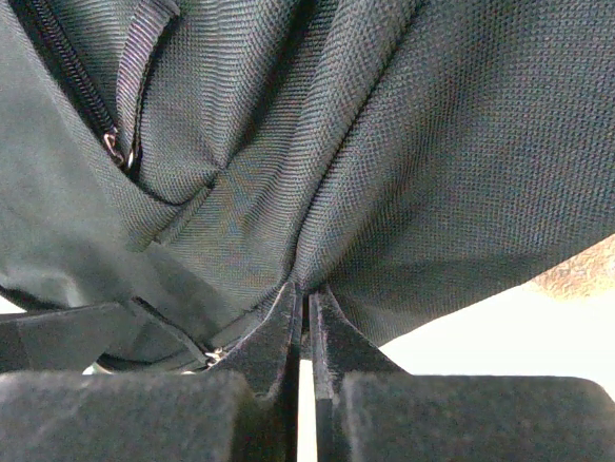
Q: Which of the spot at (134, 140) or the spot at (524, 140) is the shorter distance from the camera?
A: The spot at (524, 140)
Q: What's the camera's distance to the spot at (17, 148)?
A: 223 millimeters
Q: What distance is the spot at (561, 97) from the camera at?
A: 99 millimeters
